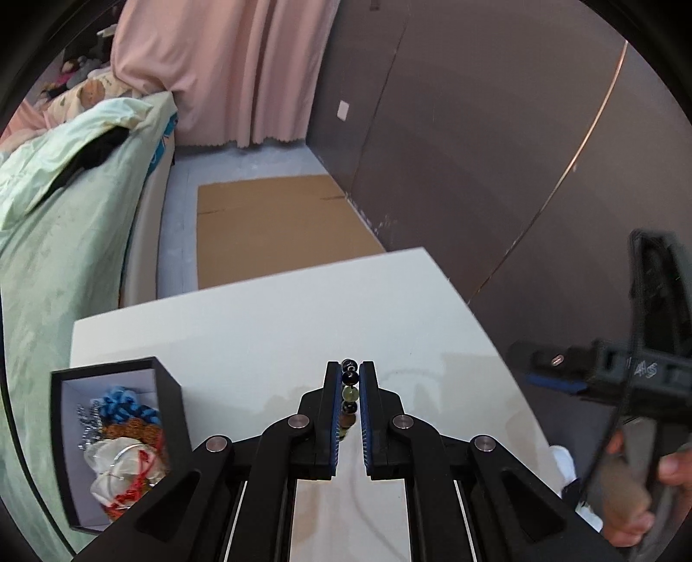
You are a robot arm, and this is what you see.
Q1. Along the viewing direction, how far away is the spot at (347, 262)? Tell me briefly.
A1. Roughly 29.9 centimeters.

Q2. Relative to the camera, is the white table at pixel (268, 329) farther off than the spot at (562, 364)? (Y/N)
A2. Y

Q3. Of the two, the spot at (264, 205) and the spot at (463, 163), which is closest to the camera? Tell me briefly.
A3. I'd say the spot at (463, 163).

